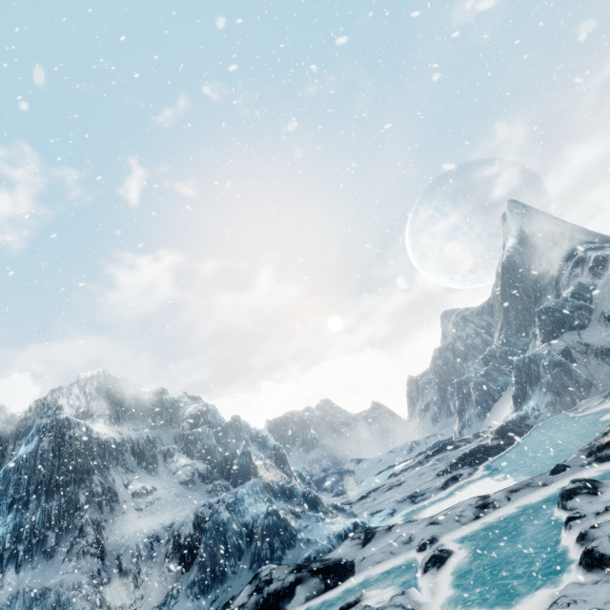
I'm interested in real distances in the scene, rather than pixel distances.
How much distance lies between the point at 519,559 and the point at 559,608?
3.72 meters

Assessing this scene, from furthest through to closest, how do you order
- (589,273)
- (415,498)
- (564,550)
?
(589,273), (415,498), (564,550)

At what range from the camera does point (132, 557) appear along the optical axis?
61.2 ft

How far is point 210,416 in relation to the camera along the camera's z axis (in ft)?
138

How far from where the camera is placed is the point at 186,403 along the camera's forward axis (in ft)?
151

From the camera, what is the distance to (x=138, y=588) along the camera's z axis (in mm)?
17000

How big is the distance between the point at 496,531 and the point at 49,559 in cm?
2816

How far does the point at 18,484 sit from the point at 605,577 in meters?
35.7

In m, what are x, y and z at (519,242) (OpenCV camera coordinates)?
(40.78, -11.85, 57.88)

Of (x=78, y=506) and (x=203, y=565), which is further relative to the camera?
(x=78, y=506)

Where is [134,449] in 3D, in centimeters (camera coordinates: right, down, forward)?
(-1904, 1616, 3412)

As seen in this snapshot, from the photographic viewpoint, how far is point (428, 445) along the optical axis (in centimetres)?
6203

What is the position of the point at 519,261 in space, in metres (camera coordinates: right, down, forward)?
(39.22, -7.91, 55.66)

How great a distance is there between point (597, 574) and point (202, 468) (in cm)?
3397

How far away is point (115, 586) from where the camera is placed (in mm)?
16953

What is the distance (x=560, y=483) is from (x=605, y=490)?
271 cm

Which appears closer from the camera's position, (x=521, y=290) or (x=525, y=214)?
(x=521, y=290)

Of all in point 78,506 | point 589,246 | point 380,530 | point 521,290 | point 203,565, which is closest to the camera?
point 380,530

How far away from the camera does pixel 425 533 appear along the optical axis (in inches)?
480

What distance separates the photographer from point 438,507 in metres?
16.7

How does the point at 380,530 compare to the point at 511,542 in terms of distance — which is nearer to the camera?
the point at 511,542

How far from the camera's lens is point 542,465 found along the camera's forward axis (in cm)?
1578

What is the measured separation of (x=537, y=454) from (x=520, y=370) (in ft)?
59.5
